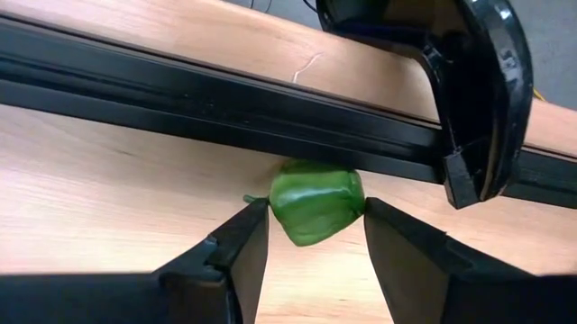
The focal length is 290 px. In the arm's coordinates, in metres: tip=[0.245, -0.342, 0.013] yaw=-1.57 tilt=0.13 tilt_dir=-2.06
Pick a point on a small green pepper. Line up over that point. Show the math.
Small green pepper: at (317, 194)
Spot straight below the gripper: (315, 211)
Error right in the picture ≈ 0.000 m
Error up in the picture ≈ 0.009 m
Picture right, in the arm's axes = (cos(yaw), sin(yaw)) = (cos(-1.57), sin(-1.57)) = (0.001, -1.000)
Picture up, in the arm's axes = (-sin(yaw), cos(yaw)) = (1.000, 0.001)
Move = error right × picture right + error up × picture up = 0.000 × (0.001, -1.000) + 0.009 × (1.000, 0.001) = (0.009, 0.000) m
New position = tip + move = (0.245, -0.342) + (0.009, 0.000) = (0.254, -0.342) m
Length of the move = √(0.009² + 0.000²) = 0.009 m
Lined up to begin with (within 0.02 m)? 0.009 < 0.02, so yes
